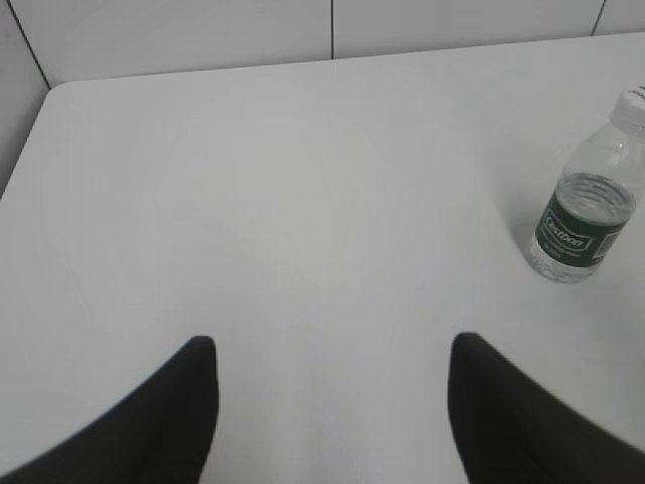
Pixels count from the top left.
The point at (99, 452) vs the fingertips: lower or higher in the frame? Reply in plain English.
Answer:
In the frame, the point at (99, 452) appears lower than the fingertips.
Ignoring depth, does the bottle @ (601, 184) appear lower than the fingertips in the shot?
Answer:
No.
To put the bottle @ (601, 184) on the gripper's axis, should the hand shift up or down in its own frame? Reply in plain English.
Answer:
In the gripper's frame, the vertical direction toward the bottle @ (601, 184) is down.
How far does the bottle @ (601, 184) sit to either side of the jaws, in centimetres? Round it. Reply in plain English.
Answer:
The arm's lateral step to align the jaws with the bottle @ (601, 184) is 20 centimetres to the right.
